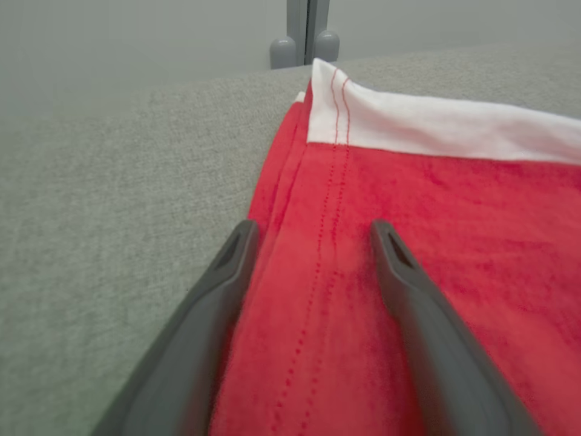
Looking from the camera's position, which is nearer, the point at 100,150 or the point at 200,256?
the point at 200,256

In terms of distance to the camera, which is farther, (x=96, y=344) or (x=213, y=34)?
(x=213, y=34)

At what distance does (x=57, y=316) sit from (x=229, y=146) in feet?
0.246

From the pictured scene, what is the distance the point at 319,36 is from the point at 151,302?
418 mm

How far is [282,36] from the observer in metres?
0.401

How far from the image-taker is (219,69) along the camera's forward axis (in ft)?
1.377

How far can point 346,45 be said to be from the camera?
433mm

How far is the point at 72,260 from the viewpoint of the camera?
0.298ft

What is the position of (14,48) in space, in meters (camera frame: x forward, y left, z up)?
(0.345, 0.315, 0.193)

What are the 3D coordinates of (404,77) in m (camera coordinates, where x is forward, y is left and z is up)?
(0.150, -0.061, 0.076)

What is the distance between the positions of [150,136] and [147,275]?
5.8cm

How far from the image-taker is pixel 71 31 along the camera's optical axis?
34.4 cm

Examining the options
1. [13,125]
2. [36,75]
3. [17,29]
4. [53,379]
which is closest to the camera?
[53,379]

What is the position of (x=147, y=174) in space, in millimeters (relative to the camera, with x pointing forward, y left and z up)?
(109, 50, 16)

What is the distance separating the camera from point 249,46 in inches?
15.87

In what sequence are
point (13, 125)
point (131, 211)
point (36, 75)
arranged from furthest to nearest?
point (36, 75), point (13, 125), point (131, 211)

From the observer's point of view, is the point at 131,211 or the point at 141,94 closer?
the point at 131,211

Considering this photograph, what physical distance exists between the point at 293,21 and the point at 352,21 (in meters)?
0.092

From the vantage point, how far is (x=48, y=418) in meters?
0.069

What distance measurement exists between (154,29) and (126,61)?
0.058 m

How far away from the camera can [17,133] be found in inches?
4.87

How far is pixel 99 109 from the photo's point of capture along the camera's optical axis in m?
0.130

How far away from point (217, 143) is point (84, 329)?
74mm
